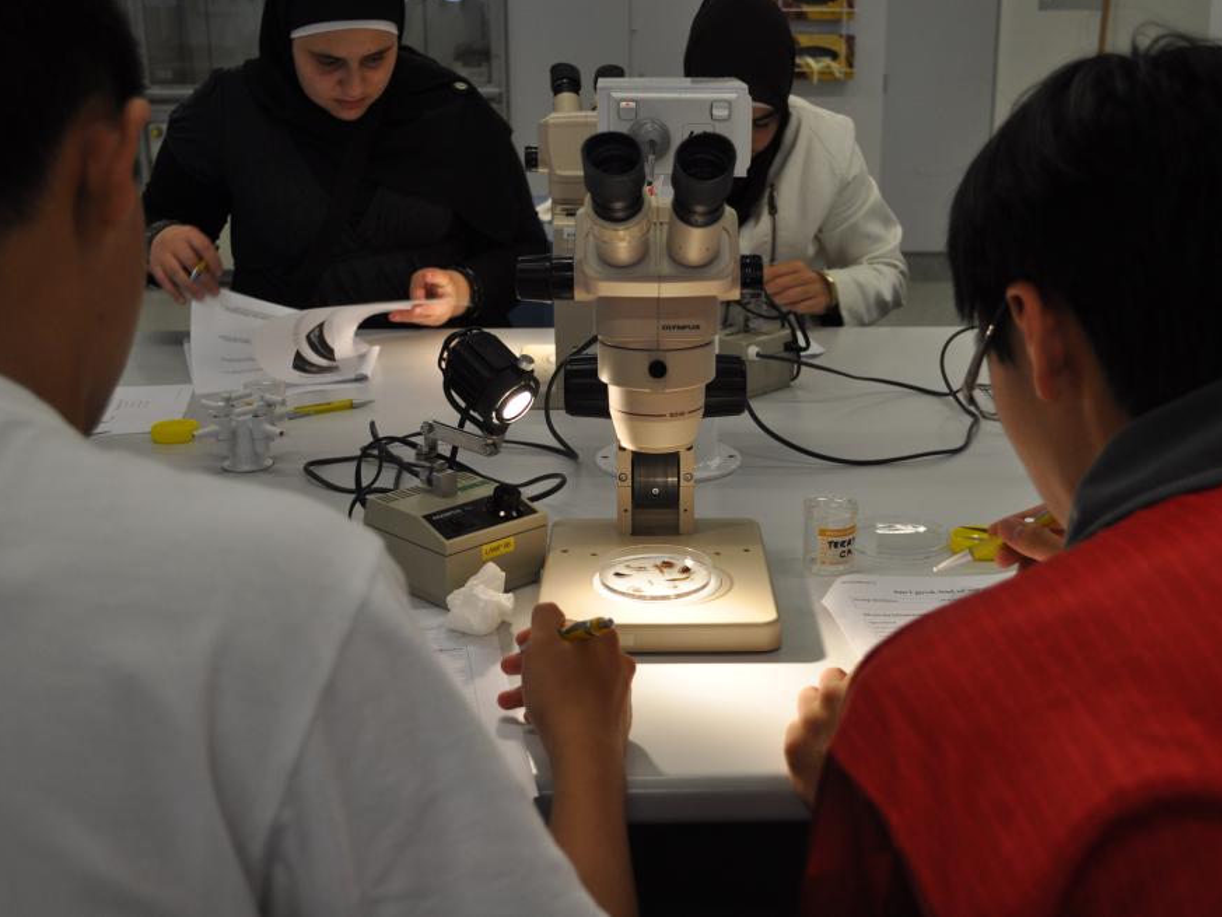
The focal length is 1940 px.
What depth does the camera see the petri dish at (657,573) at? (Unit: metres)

1.54

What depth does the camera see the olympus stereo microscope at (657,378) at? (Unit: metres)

1.52

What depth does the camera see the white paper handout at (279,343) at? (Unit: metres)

2.05

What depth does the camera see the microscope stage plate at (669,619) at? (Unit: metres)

1.46

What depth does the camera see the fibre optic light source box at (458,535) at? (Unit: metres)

1.54

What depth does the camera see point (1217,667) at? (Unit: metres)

1.02

